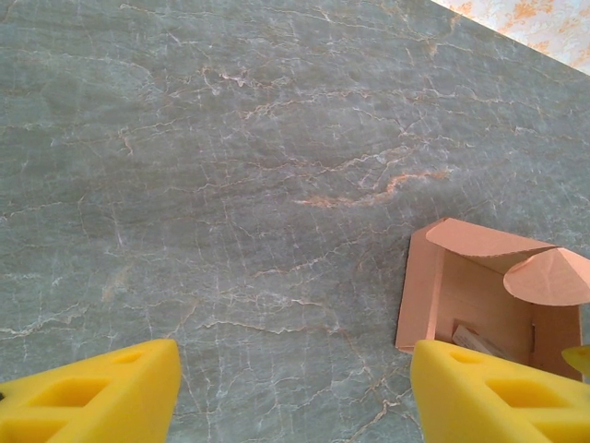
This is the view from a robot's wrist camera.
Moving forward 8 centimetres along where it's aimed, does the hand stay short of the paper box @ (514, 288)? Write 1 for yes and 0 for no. 1
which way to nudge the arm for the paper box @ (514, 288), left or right Right.
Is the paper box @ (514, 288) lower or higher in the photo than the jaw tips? Higher.
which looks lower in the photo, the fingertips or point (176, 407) Point (176, 407).
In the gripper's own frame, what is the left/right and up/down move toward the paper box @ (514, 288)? Right by 12.8 centimetres, down by 5.4 centimetres.
